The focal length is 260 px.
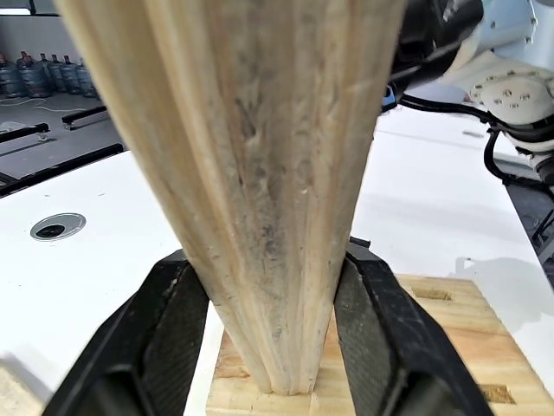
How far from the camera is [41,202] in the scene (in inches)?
12.66

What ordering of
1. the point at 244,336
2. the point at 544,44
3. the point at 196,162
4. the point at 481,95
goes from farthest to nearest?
the point at 481,95, the point at 544,44, the point at 244,336, the point at 196,162

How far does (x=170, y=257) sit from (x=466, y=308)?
8.80 inches

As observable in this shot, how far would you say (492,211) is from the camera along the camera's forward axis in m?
0.419

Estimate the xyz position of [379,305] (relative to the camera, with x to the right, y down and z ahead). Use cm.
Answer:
(2.3, 1.7, 5.8)

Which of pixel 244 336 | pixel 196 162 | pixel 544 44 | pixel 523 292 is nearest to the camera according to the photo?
pixel 196 162

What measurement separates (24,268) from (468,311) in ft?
1.275

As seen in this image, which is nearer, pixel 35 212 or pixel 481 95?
pixel 481 95

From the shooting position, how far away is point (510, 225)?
0.395m

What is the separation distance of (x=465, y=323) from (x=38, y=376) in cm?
30.5

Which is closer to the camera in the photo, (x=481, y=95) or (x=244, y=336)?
(x=244, y=336)

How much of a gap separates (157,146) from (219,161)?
0.011m

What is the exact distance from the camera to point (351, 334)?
7.0cm

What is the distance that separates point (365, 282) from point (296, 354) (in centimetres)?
5.5

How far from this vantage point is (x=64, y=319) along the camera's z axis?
0.215 m

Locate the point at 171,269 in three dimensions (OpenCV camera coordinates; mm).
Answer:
(-27, 11, 69)

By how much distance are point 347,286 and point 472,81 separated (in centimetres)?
21.9

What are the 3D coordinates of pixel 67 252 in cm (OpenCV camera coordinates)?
(-21.3, 2.6, 26.9)

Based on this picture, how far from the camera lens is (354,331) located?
0.225 ft

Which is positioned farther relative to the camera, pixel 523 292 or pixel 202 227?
pixel 523 292

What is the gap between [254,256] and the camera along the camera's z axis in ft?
0.208

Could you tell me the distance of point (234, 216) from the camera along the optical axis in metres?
0.056

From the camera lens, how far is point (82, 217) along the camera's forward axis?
312 millimetres
